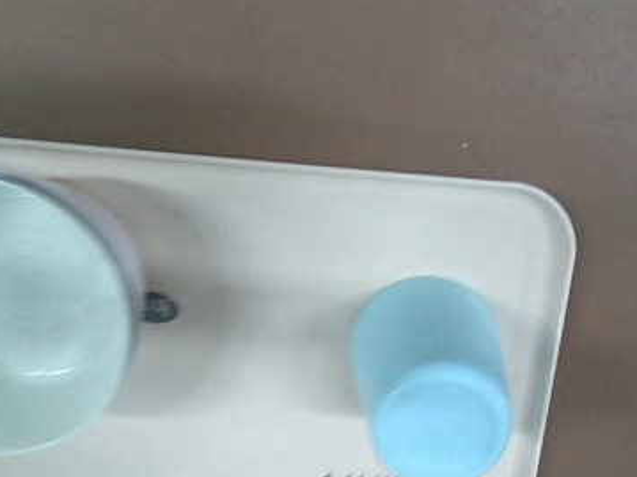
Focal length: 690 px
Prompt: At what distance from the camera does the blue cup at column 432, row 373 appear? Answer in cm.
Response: 25.3 cm.

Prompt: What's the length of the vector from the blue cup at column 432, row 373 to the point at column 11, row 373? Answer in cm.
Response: 20.0 cm.

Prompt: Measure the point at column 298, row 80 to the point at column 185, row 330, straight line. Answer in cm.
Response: 13.3 cm.

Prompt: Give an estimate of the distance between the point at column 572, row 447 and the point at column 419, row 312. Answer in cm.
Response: 13.3 cm.

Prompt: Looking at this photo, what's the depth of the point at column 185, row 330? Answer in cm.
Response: 34.5 cm.

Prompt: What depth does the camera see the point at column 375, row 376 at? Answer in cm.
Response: 27.3 cm.

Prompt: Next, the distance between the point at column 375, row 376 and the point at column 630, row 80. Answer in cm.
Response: 17.8 cm.

